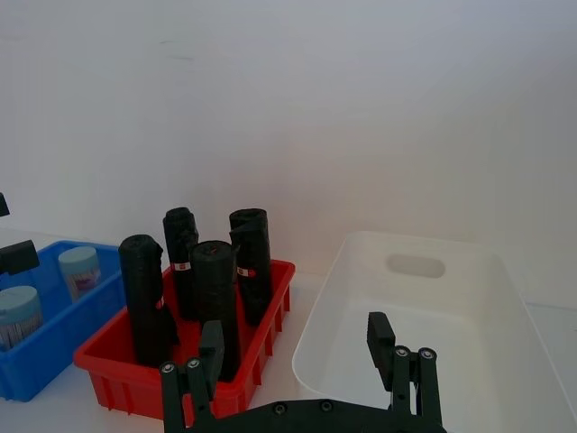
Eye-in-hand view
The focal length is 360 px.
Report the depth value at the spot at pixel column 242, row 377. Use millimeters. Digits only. 321
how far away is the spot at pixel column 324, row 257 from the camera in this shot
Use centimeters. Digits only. 60.2
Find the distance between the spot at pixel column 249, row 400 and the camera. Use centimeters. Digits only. 36.6
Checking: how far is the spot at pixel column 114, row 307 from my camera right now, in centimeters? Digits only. 49.1
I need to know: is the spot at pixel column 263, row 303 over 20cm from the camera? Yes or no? yes
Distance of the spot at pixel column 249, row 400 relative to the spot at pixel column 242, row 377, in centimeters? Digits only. 6.3
